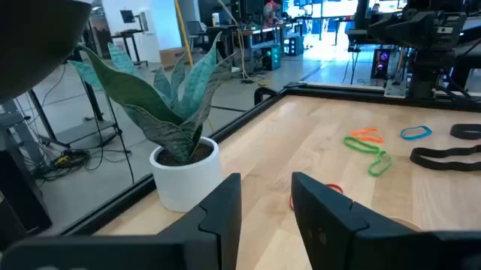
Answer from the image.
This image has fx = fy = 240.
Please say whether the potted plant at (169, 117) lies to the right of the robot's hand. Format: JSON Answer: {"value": false}
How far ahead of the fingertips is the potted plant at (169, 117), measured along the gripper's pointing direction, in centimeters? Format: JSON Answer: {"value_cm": 17.7}
